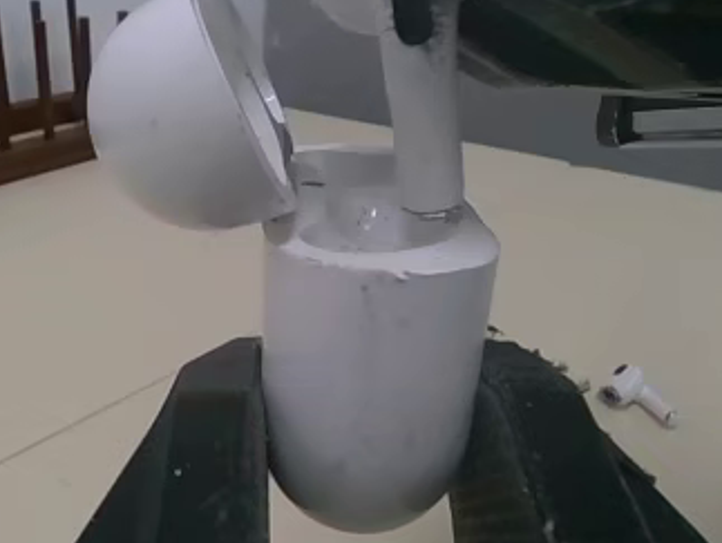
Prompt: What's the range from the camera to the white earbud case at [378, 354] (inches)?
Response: 2.9

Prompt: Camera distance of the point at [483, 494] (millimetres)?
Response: 76

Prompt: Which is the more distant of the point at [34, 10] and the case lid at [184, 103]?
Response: point at [34, 10]

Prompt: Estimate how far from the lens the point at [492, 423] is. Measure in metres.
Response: 0.076

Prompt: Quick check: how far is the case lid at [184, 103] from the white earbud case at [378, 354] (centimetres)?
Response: 2.6

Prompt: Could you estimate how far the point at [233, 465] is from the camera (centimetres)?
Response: 6.9

